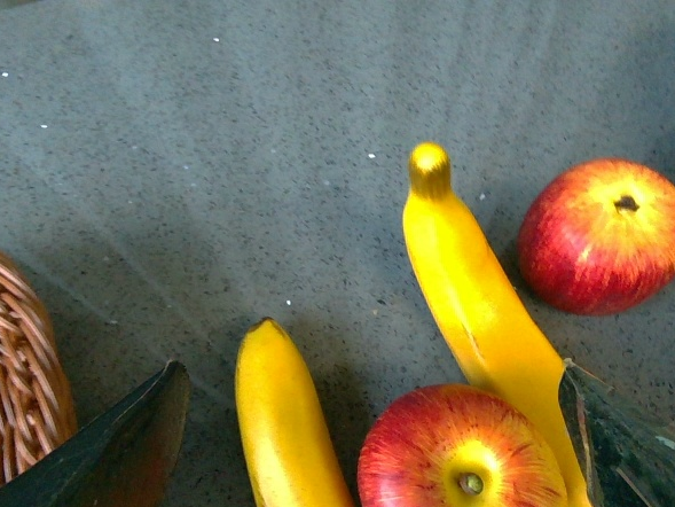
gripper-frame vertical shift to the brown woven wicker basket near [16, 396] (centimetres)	5 down
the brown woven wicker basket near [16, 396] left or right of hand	left
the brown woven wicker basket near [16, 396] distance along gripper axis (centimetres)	4
